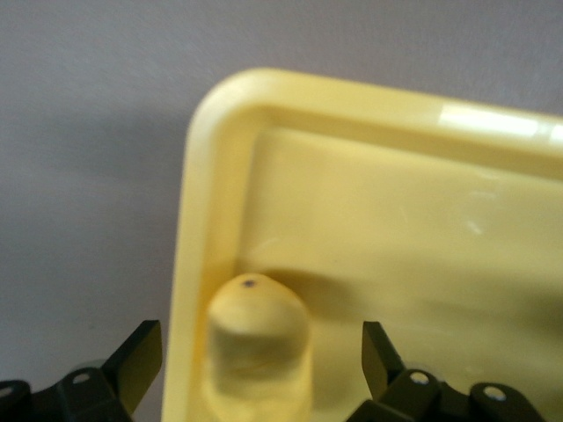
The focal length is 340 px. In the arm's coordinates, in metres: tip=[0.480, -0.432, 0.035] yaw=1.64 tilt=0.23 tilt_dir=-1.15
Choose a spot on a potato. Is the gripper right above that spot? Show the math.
Potato: pixel (259, 347)
Where the gripper would land: (262, 343)
Offset right in the image ~ 0.000 m
Offset up in the image ~ 0.000 m
Image right, in the arm's axes = (cos(yaw), sin(yaw)) = (cos(1.64), sin(1.64)) = (-0.069, 0.998)
Image up, in the arm's axes = (-sin(yaw), cos(yaw)) = (-0.998, -0.069)
Move = offset right * image right + offset up * image up = 0.000 * (-0.069, 0.998) + 0.000 * (-0.998, -0.069) = (0.000, 0.000) m
New position = tip + move = (0.480, -0.432) + (0.000, 0.000) = (0.480, -0.432) m
Distance to move = sqrt(0.000**2 + 0.000**2) = 0.000 m
Lined up (within 0.02 m)? 0.000 < 0.02, so yes
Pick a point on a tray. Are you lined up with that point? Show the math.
Tray: pixel (211, 175)
Where the gripper would land: (262, 343)
Offset right in the image ~ -0.029 m
Offset up in the image ~ 0.080 m
Image right, in the arm's axes = (cos(yaw), sin(yaw)) = (cos(1.64), sin(1.64)) = (-0.069, 0.998)
Image up, in the arm's axes = (-sin(yaw), cos(yaw)) = (-0.998, -0.069)
Move = offset right * image right + offset up * image up = -0.029 * (-0.069, 0.998) + 0.080 * (-0.998, -0.069) = (-0.078, -0.034) m
New position = tip + move = (0.480, -0.432) + (-0.078, -0.034) = (0.402, -0.466) m
Distance to move = sqrt((-0.078)**2 + (-0.034)**2) = 0.085 m
Lined up (within 0.02 m)? 0.085 >= 0.02, so no
